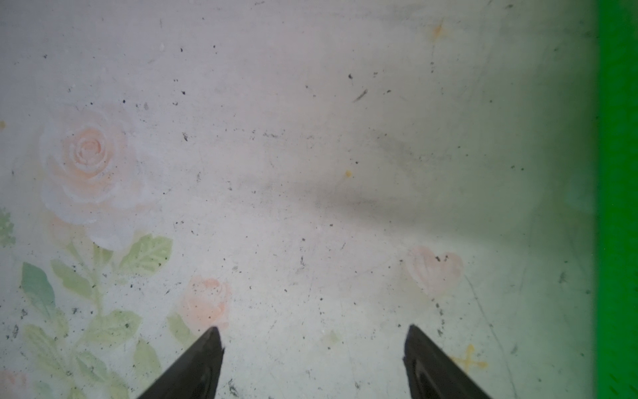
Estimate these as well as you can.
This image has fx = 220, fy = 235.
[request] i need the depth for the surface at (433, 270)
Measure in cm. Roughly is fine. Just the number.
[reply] 16
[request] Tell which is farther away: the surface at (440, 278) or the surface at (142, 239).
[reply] surface at (142, 239)
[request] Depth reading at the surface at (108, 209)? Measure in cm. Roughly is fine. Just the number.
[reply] 19
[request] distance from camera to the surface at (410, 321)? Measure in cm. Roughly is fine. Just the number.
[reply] 16
